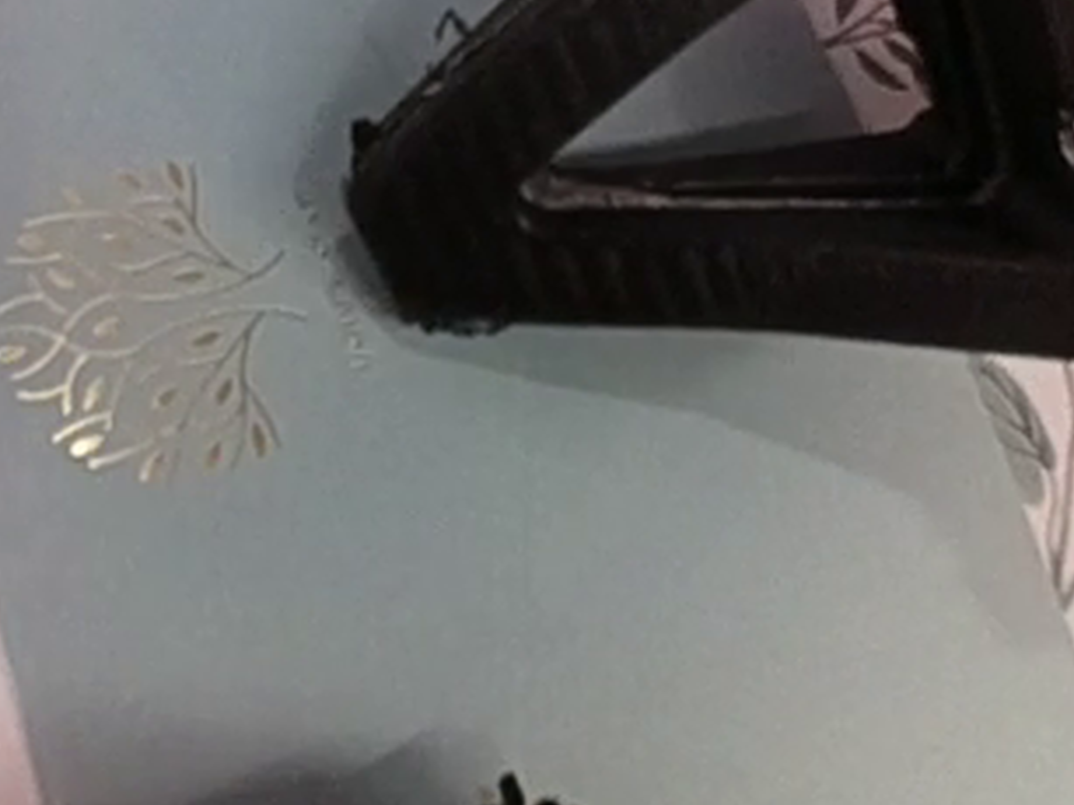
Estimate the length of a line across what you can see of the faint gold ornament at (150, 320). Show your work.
Real size ≈ 2.3 cm
Endpoints: (10, 297), (252, 337)
Apparent size = √((252 − 10)² + (337 − 297)²) = 245 px
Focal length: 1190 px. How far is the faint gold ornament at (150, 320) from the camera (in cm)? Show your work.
Distance = focal length × real size / apparent size = 1190 × 2.3 / 245 = 11.2 cm
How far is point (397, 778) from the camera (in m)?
0.098
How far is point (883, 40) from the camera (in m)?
0.157
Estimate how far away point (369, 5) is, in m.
0.129
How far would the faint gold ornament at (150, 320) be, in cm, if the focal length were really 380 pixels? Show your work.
Distance = focal length × real size / apparent size = 380 × 2.3 / 245 = 3.6 cm
